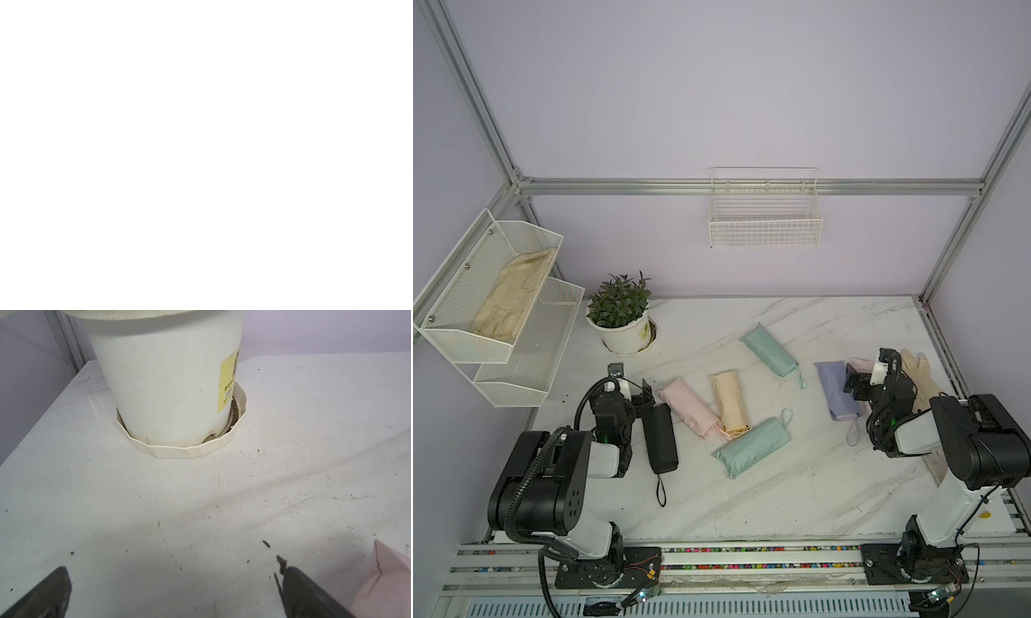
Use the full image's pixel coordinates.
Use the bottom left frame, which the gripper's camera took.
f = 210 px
Based on this wrist cam shot, is the pink sleeve seen at column 405, row 596 left of where the TCP is now? Format: JSON
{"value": false}
Estimate the distance between the camera and the pink sleeve seen at column 405, row 596. Measure in metres. Format: JSON
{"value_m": 0.106}
